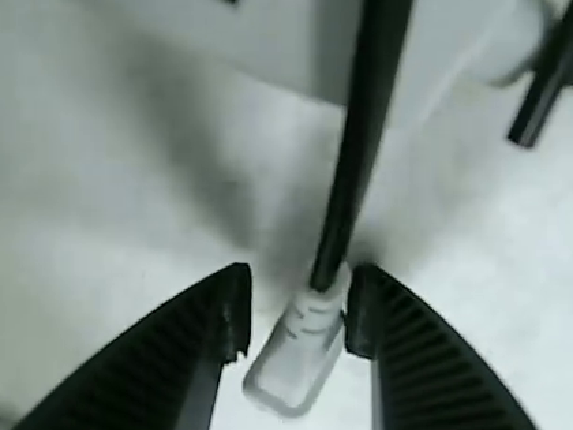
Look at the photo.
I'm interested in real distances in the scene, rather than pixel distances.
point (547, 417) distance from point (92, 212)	11 cm.
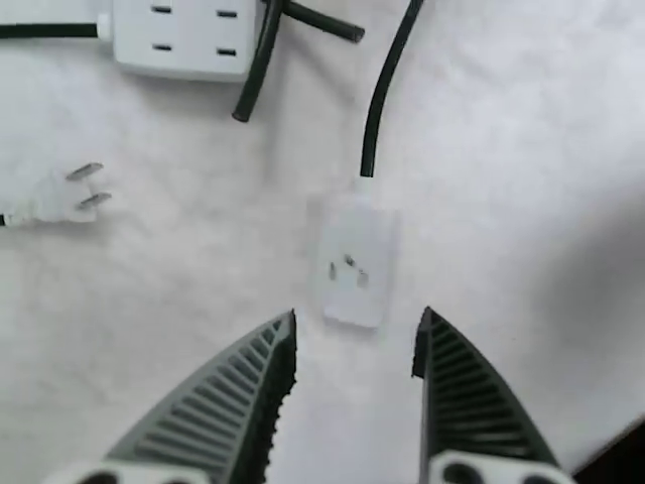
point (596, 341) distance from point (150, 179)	19 cm.
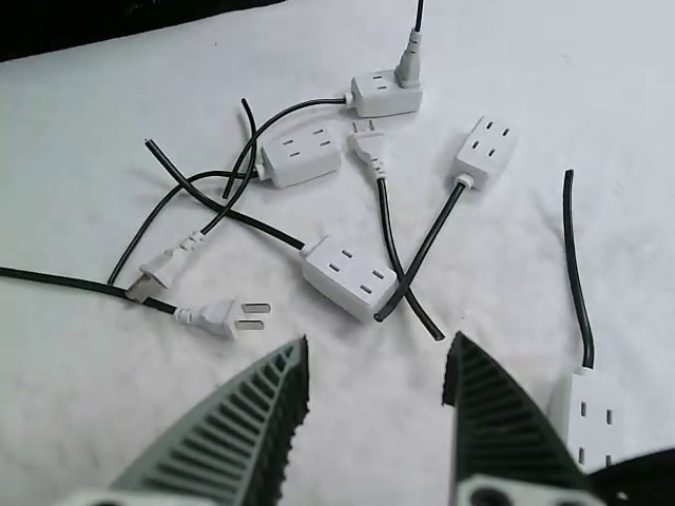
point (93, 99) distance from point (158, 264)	14 cm.
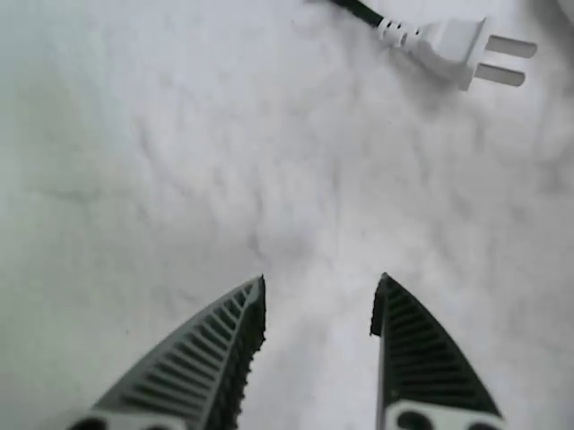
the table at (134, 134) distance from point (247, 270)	6 cm.
